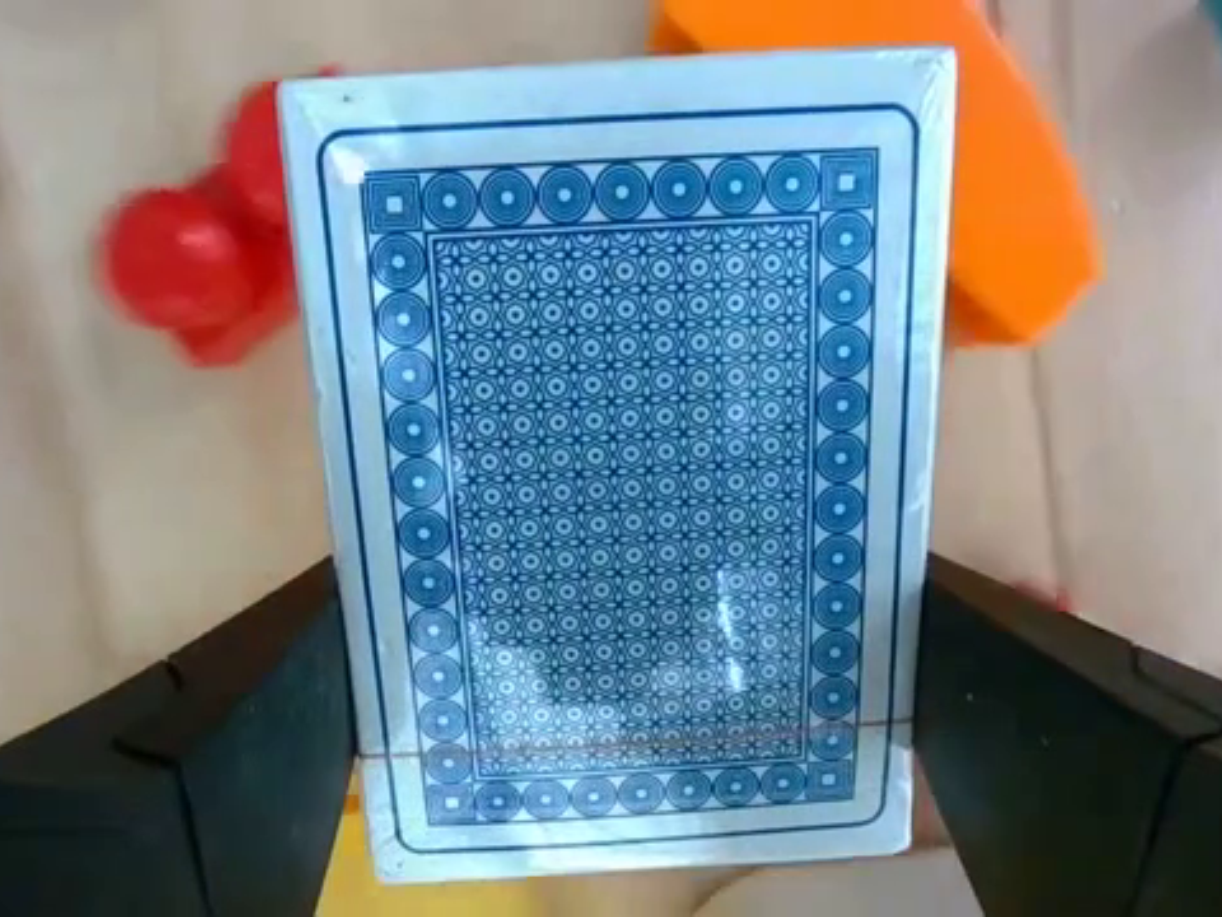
In camera coordinates, the red block located at (189,255) has a depth of 153 millimetres.
To fit around the card deck located at (630,459), the fingers should spread 64 millimetres.
Of the card deck located at (630,459) and the orange wedge located at (1017,207), the one with the larger depth is the orange wedge.
